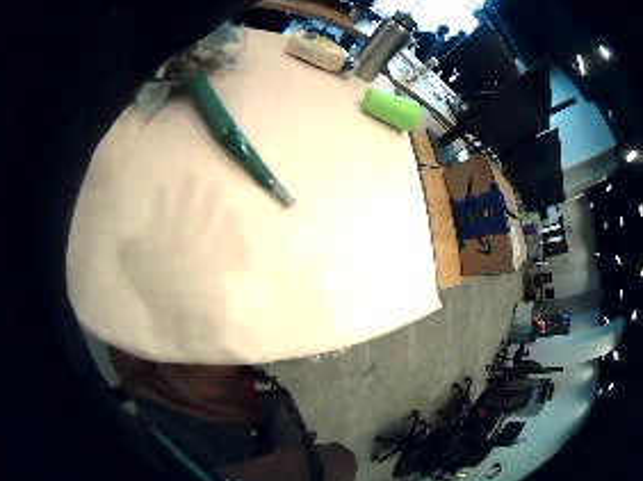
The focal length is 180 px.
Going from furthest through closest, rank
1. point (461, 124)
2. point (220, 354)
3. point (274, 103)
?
point (461, 124) > point (274, 103) > point (220, 354)

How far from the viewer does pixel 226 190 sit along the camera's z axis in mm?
155

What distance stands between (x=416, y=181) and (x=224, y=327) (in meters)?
0.340

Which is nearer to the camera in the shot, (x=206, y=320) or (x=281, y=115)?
(x=206, y=320)

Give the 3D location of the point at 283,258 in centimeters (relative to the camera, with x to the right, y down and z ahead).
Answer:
(-3.6, 1.8, 16.9)

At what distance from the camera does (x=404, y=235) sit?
0.241 metres

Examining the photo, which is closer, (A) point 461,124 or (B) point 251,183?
(B) point 251,183

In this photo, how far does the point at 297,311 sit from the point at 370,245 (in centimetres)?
11.5

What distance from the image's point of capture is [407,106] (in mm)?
223

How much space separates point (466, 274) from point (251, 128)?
0.481 m

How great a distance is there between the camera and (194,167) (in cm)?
14.3

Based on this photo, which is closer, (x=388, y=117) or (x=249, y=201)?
(x=249, y=201)

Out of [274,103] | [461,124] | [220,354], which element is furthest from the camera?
[461,124]

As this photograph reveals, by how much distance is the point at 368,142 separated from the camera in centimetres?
24.2

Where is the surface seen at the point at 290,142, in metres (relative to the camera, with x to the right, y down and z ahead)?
(-0.039, -0.116, 0.191)

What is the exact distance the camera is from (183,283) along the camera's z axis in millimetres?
128

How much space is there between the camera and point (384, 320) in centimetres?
20.5

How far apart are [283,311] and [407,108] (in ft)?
1.129

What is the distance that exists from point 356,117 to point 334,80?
0.309 ft

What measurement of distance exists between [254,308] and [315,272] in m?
0.069

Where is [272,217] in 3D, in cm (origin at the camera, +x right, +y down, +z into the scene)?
(-4.8, -2.2, 17.0)

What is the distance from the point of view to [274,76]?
0.635ft

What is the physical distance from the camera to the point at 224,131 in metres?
0.146
